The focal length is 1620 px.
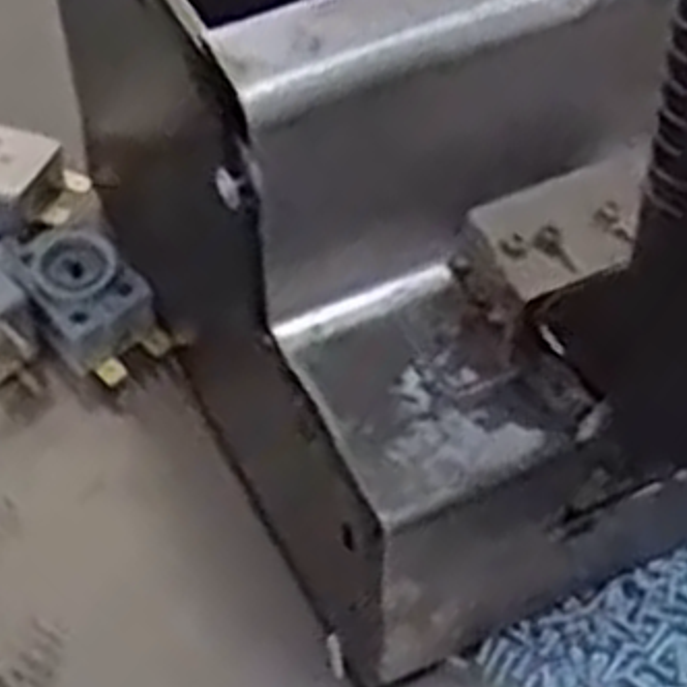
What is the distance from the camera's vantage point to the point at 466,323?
1.132ft

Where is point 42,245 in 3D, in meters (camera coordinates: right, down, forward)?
(-0.083, -0.027, 0.446)

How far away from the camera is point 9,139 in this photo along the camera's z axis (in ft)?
1.512

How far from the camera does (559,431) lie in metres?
0.336

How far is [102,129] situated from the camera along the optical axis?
0.447 meters

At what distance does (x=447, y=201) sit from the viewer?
357 mm

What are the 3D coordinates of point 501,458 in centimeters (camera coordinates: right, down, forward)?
(3.2, 2.3, 33.0)

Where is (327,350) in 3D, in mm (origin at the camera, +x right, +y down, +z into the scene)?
(-3, 1, 345)

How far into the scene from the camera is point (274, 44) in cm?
31.2

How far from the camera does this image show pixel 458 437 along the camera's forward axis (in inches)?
13.12

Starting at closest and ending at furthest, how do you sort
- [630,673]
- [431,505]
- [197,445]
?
[431,505]
[630,673]
[197,445]

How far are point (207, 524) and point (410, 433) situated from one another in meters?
0.097

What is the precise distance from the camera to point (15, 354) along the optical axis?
0.429m

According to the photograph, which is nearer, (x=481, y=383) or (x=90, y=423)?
(x=481, y=383)

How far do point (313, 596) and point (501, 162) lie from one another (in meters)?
0.118

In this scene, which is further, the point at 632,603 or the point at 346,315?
the point at 632,603

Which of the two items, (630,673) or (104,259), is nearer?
(630,673)

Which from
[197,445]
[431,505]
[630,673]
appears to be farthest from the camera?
[197,445]

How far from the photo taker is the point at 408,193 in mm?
357

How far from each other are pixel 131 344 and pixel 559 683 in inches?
5.73

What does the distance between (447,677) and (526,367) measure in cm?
8.8

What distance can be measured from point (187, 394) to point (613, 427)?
14.0 cm

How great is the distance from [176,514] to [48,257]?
81mm
